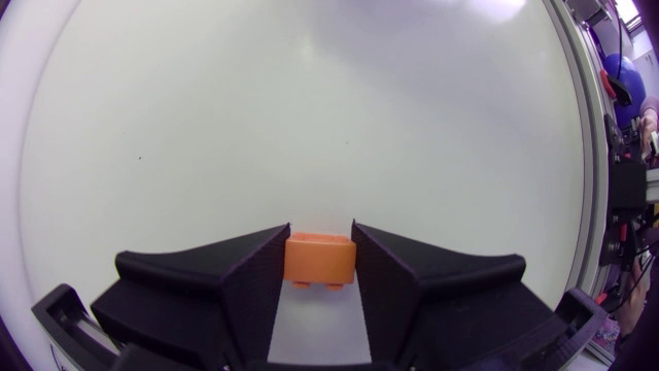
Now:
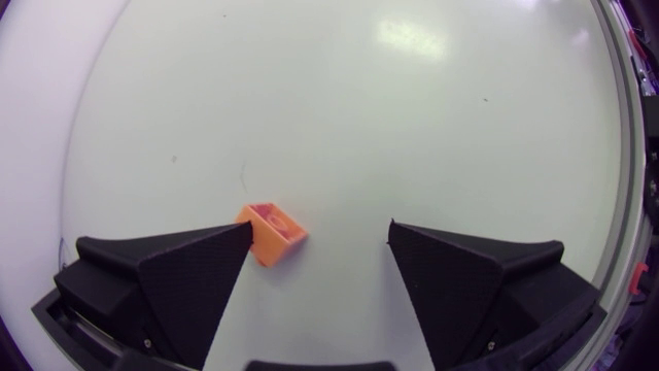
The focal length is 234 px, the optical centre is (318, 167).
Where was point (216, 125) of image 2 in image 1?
hidden
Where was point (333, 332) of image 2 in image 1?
out of view
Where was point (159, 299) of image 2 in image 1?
on the gripper
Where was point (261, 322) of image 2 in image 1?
out of view
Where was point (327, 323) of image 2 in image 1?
out of view
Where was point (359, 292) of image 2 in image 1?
out of view
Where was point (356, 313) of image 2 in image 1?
out of view
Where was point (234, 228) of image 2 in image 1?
on the gripper
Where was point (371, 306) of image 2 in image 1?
out of view
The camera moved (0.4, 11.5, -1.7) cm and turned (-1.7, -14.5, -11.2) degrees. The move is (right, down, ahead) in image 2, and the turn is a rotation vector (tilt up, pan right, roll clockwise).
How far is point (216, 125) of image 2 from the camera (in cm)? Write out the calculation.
Match in image 1: hidden, so can't triangulate
Estimated depth ≈ 16.6 cm
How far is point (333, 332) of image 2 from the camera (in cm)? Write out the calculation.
Match in image 1: out of view, so can't triangulate
Estimated depth ≈ 12.9 cm
